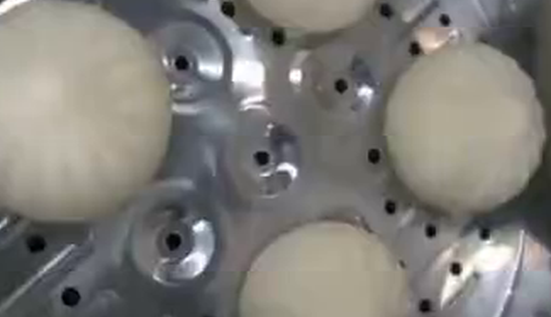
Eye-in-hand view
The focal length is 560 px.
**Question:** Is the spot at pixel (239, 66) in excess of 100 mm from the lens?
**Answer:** Yep

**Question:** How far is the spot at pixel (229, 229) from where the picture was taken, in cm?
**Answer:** Roughly 23.1 cm from the viewpoint.

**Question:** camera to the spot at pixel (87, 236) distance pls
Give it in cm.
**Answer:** Looks like 21.5 cm.

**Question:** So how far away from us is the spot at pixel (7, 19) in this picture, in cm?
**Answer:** Around 19.1 cm.

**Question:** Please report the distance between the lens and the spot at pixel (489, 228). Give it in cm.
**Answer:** Somewhere near 26.2 cm.

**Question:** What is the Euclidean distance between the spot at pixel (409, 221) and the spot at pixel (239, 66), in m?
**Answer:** It comes to 0.104 m.

